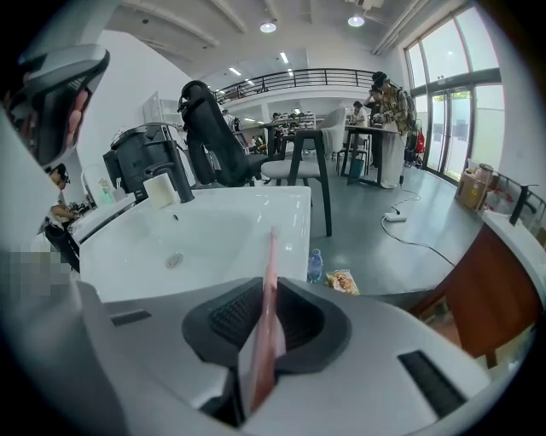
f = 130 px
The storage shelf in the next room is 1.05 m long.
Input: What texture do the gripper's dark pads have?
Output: The dark pads have a fine textured, ridged-looking surface.
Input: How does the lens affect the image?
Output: The wide fisheye lens bends the scene and leaves the corners dark.
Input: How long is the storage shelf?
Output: The storage shelf is 1.05 m long.
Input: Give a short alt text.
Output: A fisheye view from a gripper holding a thin pinkish object over a white sink in a large, bright room.
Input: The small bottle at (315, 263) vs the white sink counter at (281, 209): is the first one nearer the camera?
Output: Nope
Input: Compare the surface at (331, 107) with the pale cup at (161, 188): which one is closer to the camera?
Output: pale cup at (161, 188)
